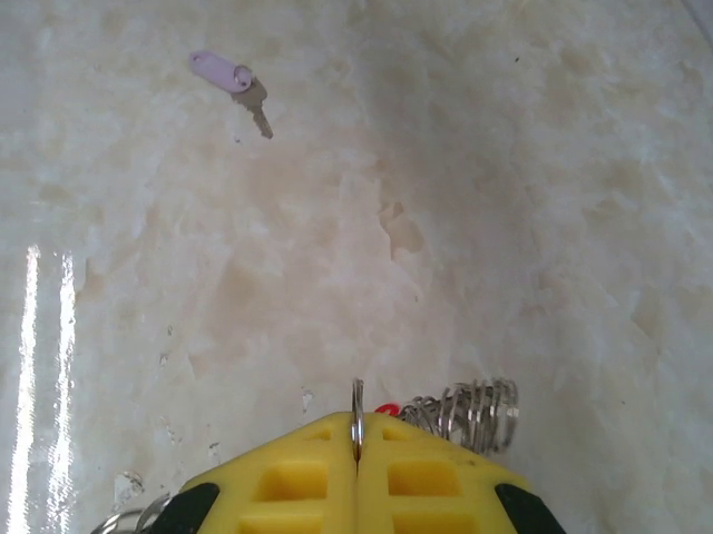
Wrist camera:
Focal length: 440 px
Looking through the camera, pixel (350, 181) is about 30.8cm away.
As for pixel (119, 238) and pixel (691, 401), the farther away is pixel (691, 401).
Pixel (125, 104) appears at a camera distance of 29.0cm.
